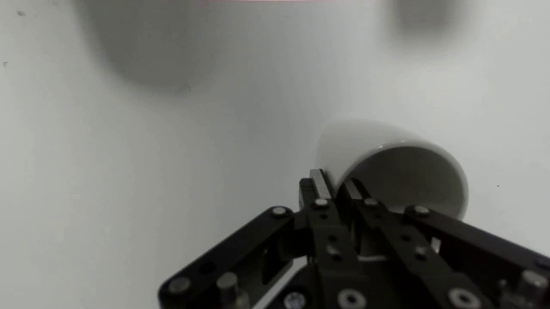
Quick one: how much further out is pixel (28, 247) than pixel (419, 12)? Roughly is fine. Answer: Roughly 7 cm
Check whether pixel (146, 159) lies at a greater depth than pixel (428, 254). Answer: Yes
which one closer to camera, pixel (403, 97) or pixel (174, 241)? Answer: Pixel (403, 97)
